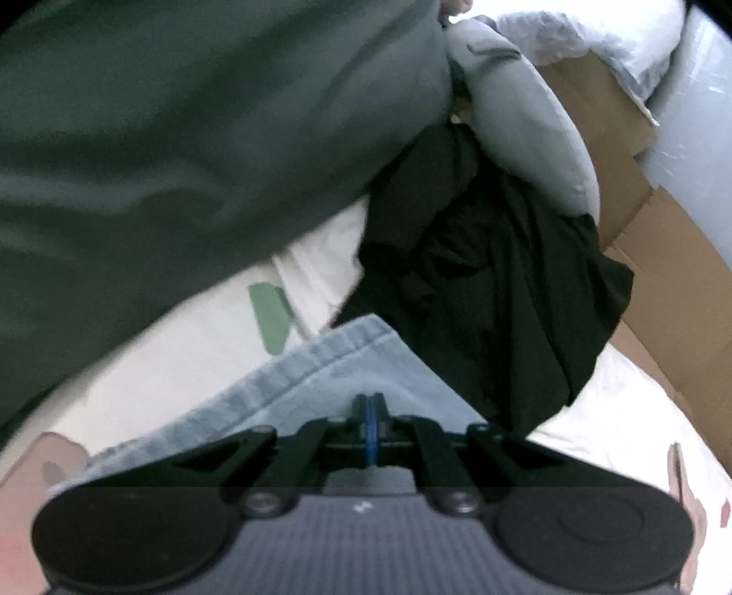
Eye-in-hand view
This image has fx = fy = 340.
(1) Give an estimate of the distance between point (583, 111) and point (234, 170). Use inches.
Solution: about 17.9in
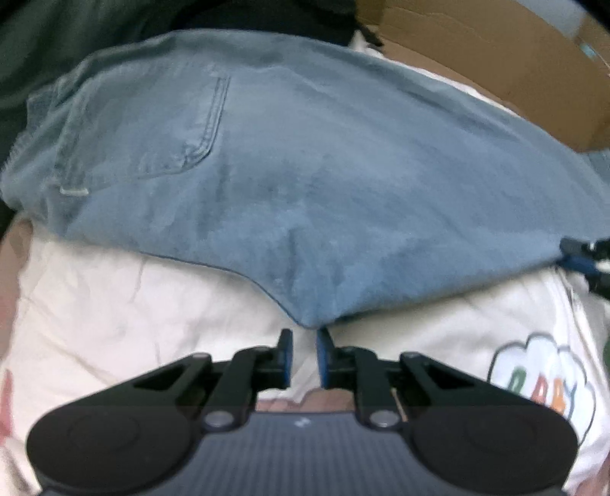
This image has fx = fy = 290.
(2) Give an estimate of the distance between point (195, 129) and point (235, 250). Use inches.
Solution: about 4.4in
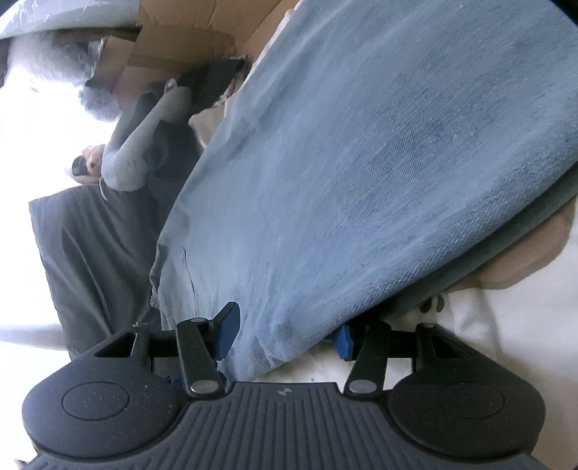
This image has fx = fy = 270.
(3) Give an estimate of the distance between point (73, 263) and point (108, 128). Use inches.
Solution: about 14.1in
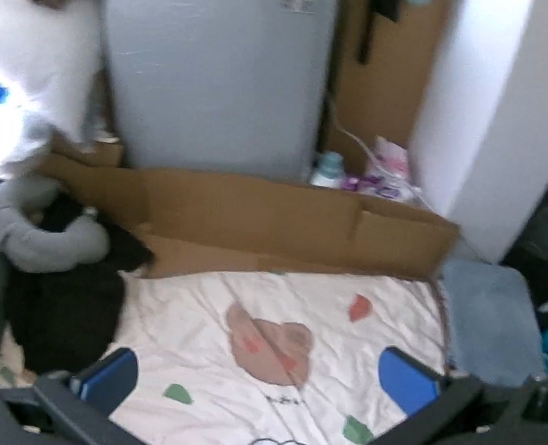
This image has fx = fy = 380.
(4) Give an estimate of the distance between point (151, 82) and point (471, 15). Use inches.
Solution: about 27.5in
